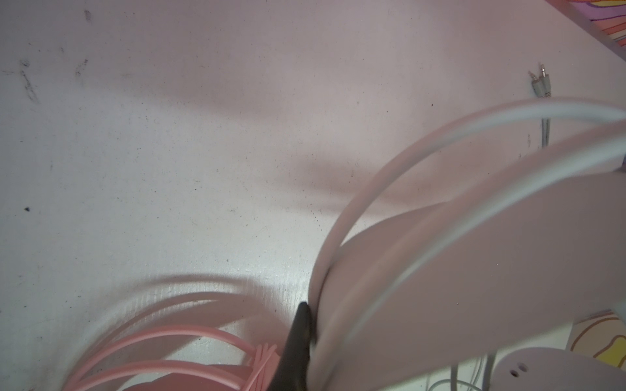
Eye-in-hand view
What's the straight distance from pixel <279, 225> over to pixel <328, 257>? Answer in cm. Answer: Close to 12.2 cm.
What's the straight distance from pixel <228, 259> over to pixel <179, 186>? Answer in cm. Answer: Close to 6.8 cm.
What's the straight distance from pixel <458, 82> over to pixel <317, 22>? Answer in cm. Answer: Close to 17.1 cm.
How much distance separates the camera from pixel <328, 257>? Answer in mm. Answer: Estimated at 83 mm.
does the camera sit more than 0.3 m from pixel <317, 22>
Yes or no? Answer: no
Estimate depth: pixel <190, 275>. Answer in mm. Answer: Pixel <190, 275> sits about 180 mm away.
